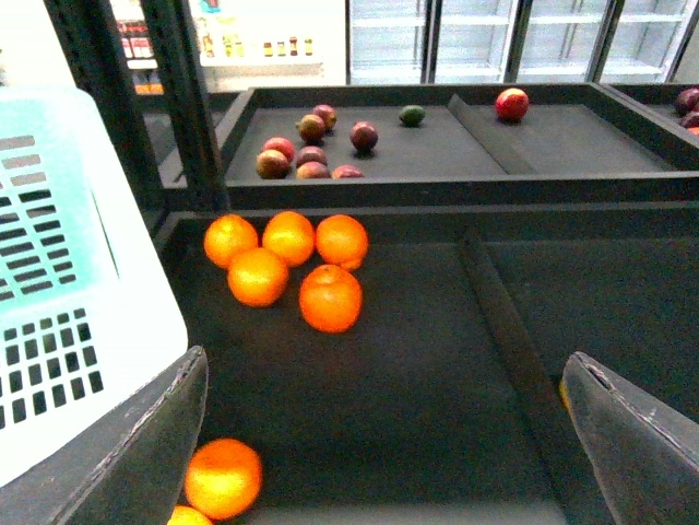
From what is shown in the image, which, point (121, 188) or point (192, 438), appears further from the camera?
point (121, 188)

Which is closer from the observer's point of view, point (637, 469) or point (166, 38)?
point (637, 469)

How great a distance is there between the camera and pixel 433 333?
2.166 feet

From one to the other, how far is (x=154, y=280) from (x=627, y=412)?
0.223m

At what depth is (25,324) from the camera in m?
0.403

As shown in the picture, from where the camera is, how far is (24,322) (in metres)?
0.404

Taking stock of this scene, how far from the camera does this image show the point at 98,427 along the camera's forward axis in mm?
72

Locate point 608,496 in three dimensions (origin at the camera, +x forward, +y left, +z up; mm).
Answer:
(85, -51, -45)

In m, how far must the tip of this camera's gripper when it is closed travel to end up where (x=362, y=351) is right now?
0.530

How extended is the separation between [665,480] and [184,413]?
0.087m

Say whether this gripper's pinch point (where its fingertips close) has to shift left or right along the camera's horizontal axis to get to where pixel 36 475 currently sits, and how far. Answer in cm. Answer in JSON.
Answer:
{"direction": "left", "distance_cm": 5.4}

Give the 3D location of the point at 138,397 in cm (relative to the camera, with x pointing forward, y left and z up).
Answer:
(8.0, 3.9, -2.4)

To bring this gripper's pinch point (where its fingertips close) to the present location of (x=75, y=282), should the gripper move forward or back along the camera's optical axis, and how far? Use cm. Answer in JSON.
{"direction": "forward", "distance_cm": 32.7}

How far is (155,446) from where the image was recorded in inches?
3.05

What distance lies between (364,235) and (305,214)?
0.379 feet

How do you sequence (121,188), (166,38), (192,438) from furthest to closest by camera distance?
(166,38) → (121,188) → (192,438)

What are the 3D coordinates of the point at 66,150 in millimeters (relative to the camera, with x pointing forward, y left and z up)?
(351, 231, 96)

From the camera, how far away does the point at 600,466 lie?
0.087 metres

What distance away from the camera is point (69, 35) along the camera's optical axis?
38.6 cm

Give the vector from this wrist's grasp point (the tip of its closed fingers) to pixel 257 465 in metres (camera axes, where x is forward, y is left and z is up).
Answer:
(0.340, 0.102, -0.179)

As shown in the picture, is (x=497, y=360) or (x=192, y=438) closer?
(x=192, y=438)

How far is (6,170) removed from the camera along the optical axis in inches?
13.31

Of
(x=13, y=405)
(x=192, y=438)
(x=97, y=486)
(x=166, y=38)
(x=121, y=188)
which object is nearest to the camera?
(x=97, y=486)

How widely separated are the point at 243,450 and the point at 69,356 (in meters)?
0.185

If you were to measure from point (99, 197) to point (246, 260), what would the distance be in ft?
1.061

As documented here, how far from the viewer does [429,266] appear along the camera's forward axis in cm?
79.6
